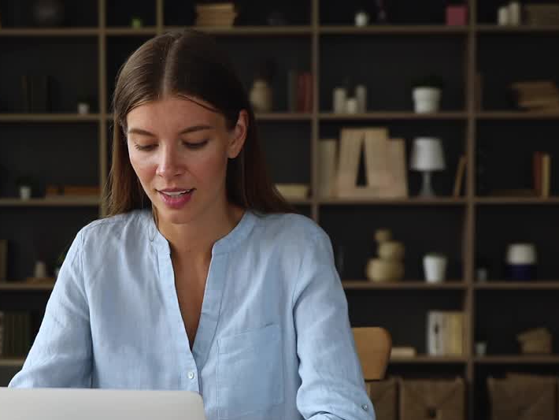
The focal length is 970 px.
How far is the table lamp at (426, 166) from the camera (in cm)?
469.1
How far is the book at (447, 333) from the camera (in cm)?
474.2
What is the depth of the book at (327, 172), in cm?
477.0
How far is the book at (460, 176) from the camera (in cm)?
469.5
